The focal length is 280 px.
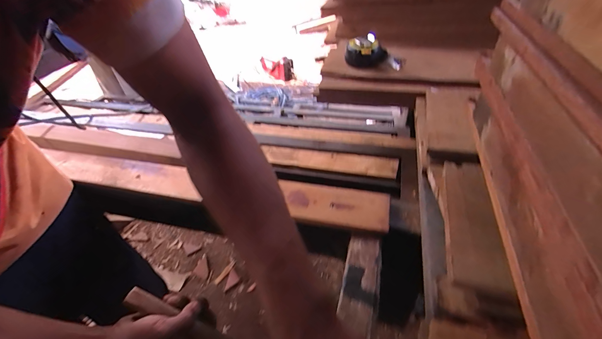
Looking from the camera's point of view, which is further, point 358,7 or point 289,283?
point 358,7

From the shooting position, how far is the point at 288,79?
7.266ft

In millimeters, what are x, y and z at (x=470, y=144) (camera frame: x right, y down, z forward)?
(226, -34, 371)

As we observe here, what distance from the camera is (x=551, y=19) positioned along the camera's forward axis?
0.204m

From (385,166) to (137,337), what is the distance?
0.647m

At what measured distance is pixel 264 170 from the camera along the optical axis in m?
0.292

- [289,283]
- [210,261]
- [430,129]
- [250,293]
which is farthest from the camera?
[210,261]

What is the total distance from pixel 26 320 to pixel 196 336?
198mm

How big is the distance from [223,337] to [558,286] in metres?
0.404

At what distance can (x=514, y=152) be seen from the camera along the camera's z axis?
219 mm

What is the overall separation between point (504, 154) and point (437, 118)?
24.4 centimetres

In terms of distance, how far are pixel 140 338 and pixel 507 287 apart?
1.369 ft

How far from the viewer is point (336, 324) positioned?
0.769ft

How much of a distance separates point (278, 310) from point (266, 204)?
94mm

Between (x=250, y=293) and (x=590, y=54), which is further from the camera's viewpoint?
(x=250, y=293)

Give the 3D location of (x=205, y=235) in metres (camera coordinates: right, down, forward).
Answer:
(-0.418, 0.287, 1.221)

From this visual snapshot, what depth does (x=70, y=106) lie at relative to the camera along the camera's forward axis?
1240mm

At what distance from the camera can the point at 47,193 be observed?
1.439 feet

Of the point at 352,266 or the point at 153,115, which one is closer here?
the point at 352,266

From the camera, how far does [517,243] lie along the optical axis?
20.1 cm

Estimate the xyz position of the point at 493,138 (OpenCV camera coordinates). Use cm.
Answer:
(18.6, -3.0, 26.9)

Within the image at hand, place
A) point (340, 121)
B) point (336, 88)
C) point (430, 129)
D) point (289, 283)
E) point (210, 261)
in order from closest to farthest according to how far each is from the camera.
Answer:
1. point (289, 283)
2. point (430, 129)
3. point (336, 88)
4. point (210, 261)
5. point (340, 121)

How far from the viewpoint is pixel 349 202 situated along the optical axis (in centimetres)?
39.4
